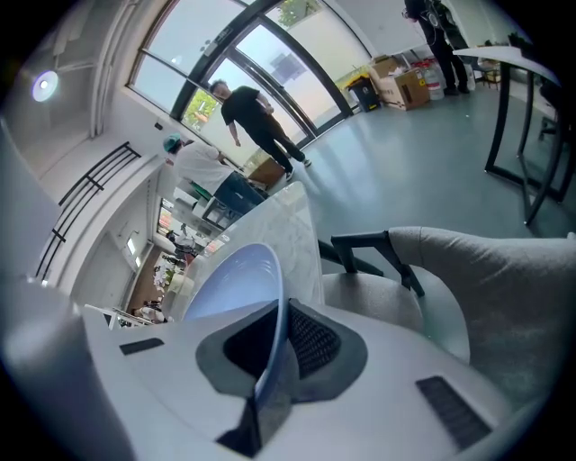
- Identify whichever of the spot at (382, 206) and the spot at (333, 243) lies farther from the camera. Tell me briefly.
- The spot at (382, 206) is deeper.
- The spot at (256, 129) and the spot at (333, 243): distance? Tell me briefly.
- They're about 201.3 centimeters apart.
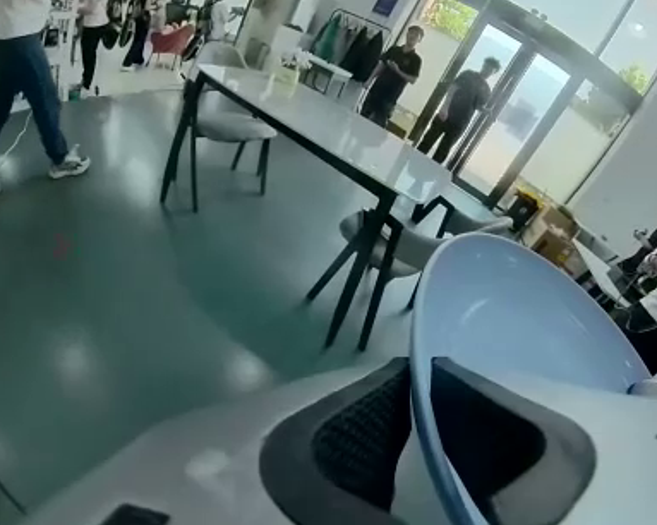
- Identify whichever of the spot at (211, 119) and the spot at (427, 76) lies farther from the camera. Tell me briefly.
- The spot at (427, 76) is deeper.
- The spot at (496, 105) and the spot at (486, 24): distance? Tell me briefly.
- They're about 119.8 centimeters apart.
